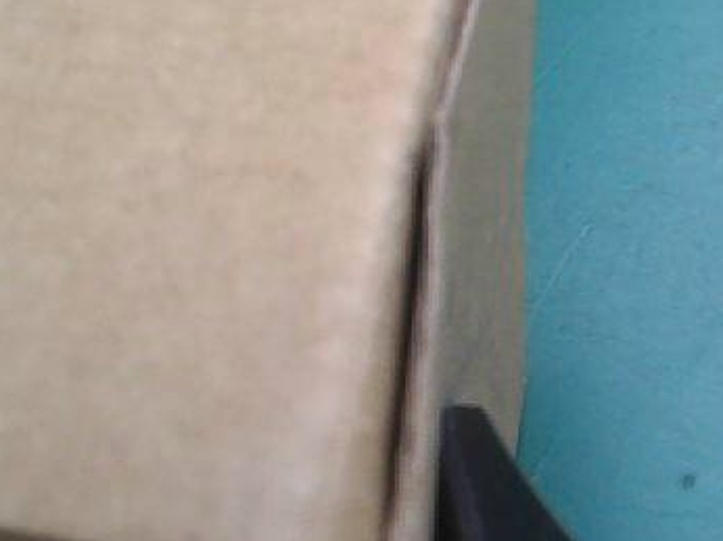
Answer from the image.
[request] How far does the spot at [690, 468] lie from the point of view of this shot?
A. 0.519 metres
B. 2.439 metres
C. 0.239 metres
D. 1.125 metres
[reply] C. 0.239 metres
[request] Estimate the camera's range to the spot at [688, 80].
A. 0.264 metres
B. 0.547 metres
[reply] A. 0.264 metres
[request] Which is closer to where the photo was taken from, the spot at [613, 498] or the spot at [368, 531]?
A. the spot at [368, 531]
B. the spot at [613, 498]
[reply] A. the spot at [368, 531]
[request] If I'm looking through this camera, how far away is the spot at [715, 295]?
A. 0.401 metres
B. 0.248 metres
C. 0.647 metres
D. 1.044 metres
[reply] B. 0.248 metres
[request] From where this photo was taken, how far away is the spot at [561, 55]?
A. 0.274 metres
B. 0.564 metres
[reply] A. 0.274 metres
